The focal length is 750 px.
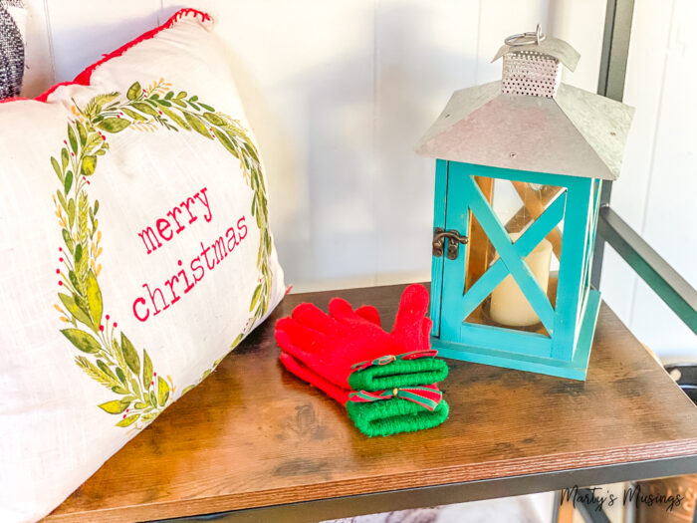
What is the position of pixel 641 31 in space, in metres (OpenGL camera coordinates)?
(0.44, 0.35, -1.12)

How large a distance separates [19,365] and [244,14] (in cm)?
59

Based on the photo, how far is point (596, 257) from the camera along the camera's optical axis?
121cm

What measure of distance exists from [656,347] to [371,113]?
670 millimetres

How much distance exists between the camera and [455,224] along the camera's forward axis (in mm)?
866

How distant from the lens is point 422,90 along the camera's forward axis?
1107 mm

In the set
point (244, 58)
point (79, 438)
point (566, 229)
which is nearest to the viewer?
point (79, 438)

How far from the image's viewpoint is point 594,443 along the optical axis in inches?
31.0

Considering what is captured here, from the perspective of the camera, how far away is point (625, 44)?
1.05 m

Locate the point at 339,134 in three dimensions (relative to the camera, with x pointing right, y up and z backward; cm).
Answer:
(-1, 19, -112)

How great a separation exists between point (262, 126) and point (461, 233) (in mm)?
382

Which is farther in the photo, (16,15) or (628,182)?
(628,182)

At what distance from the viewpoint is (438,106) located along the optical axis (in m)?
1.12

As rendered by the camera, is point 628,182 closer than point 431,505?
No

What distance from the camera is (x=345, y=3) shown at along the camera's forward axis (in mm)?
1042

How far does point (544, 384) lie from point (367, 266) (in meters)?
0.40

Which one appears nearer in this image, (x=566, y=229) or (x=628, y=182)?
(x=566, y=229)

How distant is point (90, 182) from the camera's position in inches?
27.5

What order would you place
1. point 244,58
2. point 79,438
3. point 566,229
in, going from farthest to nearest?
point 244,58, point 566,229, point 79,438

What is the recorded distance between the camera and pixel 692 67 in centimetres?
115

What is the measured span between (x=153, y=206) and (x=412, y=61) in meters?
0.51

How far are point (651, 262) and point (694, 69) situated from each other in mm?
333

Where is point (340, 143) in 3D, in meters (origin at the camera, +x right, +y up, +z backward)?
(-0.01, 0.18, -1.12)
